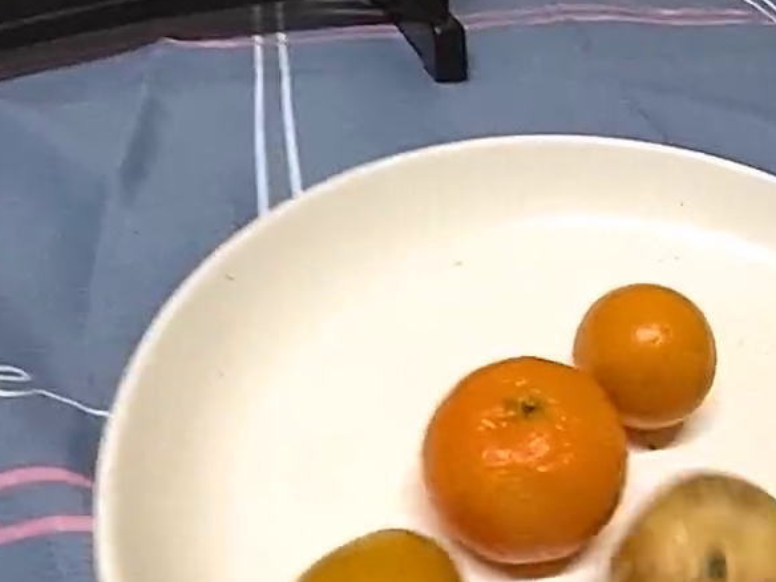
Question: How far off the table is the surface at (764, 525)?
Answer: It's 3.2cm up.

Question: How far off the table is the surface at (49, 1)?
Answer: It's 3.5cm up.

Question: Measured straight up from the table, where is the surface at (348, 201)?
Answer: Its height is 2.5cm.

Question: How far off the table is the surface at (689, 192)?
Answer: It's 1.9cm up.

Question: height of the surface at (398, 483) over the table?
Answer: Its height is 0.0cm.

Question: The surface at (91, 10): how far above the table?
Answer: It's 2.6cm up.

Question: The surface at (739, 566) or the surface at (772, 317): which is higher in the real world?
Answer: It's the surface at (739, 566).

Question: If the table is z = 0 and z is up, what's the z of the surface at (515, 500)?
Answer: It's 2.9cm up.

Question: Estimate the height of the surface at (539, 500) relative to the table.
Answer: Its height is 2.9cm.

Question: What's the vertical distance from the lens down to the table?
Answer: The camera is at 16.3cm.

